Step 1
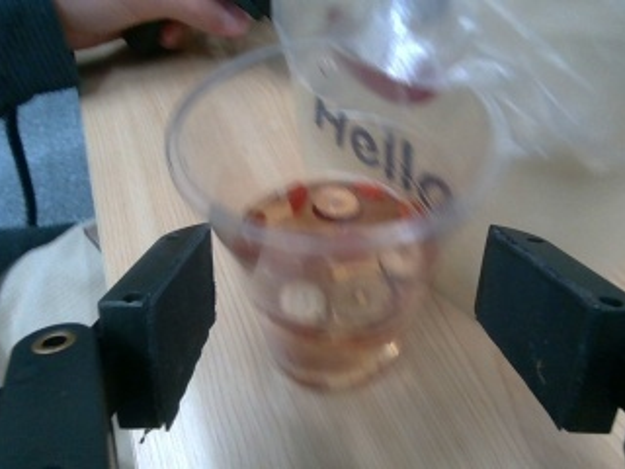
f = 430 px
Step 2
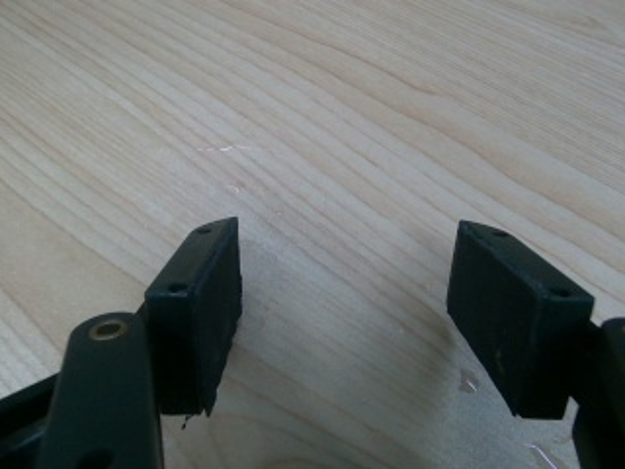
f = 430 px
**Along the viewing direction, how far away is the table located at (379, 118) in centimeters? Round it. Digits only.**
15

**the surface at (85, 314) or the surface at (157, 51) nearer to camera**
surface at (85, 314)

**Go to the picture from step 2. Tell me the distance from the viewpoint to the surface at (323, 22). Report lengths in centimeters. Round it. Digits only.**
17

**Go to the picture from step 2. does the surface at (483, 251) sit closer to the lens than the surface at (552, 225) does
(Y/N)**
Y

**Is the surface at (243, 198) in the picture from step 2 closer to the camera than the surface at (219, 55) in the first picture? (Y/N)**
Y

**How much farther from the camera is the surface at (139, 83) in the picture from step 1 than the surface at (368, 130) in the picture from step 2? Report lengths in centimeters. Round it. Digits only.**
14

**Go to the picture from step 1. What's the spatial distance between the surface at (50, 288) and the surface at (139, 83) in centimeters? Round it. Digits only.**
15

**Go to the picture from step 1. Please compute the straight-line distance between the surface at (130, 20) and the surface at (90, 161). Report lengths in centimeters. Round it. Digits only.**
10

